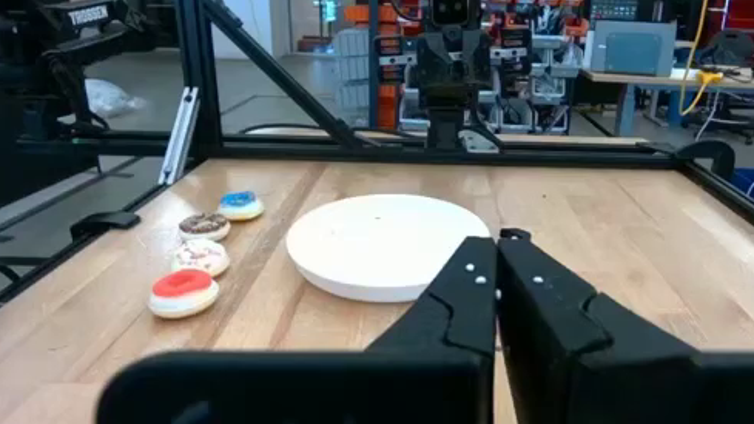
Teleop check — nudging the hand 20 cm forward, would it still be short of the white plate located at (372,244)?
Yes

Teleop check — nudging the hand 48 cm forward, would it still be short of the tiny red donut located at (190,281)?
No

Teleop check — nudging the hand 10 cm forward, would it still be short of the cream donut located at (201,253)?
Yes

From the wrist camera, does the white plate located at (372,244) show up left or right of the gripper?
Left

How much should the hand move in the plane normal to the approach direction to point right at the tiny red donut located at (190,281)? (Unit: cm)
21.5 cm to the left / 17.3 cm down

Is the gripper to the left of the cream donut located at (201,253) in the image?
No

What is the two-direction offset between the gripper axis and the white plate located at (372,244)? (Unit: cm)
8.5 cm to the left / 19.9 cm down

